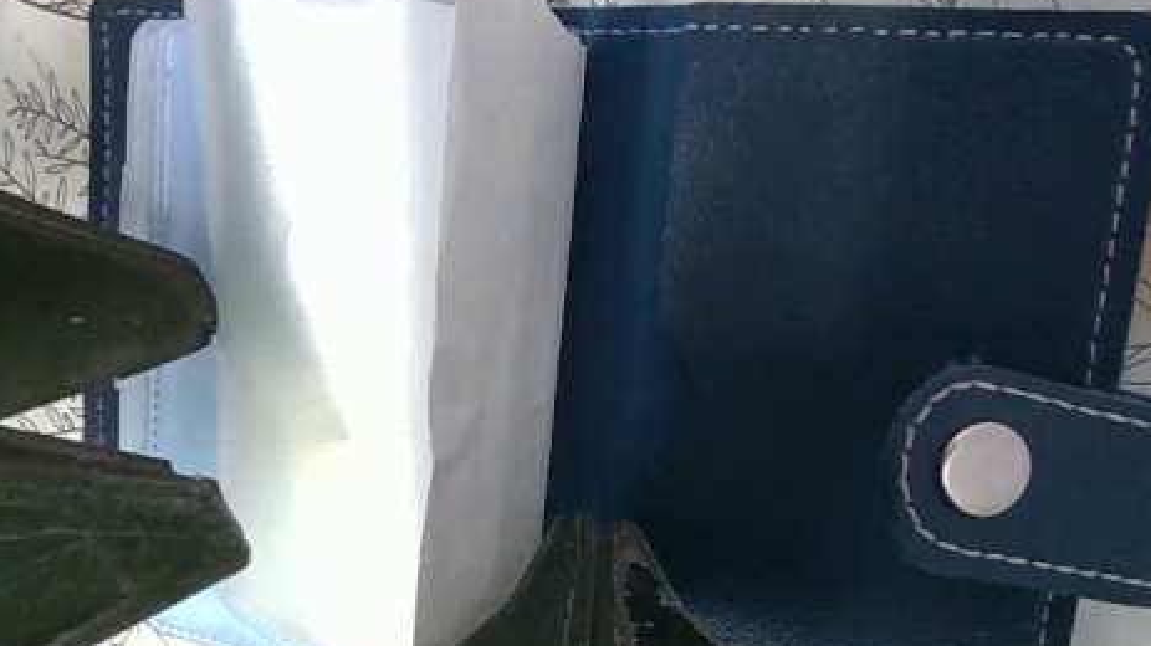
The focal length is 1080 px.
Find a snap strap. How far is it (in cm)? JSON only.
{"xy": [1052, 475], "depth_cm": 10.5}
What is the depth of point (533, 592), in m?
0.113
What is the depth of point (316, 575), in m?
0.148
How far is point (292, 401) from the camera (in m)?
0.144
